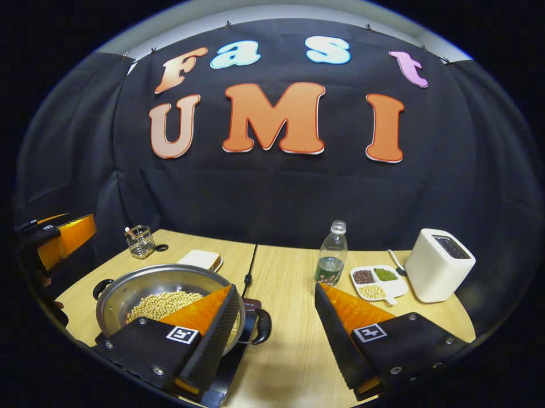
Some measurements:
Pixel (268,256) and the table at (285,340) differ in depth, and the closer of them is the table at (285,340).
Measured from the camera, the bottle at (331,255) is 29 cm away.
The 3D distance between the bottle at (331,255) and the table at (285,340) comes to 20 cm.
Pixel (172,119) has a depth from the camera of 55 cm.
From the lens, pixel (394,179) is about 52 cm away.
The estimated distance from pixel (394,179) to pixel (268,256) is 50 cm.
Comparing pixel (251,148) and pixel (420,258), the more distant object is pixel (251,148).
